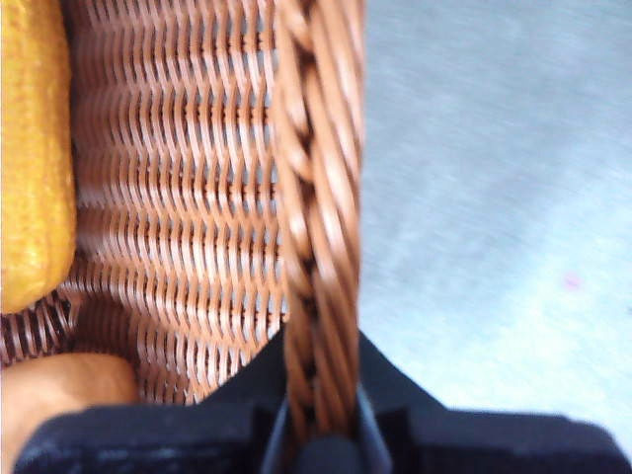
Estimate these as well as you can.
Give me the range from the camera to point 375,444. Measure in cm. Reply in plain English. Point 375,444 is at a depth of 7.1 cm.
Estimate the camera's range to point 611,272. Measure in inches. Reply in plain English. Point 611,272 has a depth from the camera of 10.0 in.
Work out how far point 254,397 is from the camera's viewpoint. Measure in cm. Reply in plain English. Looking through the camera, point 254,397 is about 8.2 cm away.
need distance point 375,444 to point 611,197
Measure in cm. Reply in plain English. Straight-line distance, point 375,444 to point 611,197: 23.8 cm.
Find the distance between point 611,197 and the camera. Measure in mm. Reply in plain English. Point 611,197 is at a depth of 247 mm.
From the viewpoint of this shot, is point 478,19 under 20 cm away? No
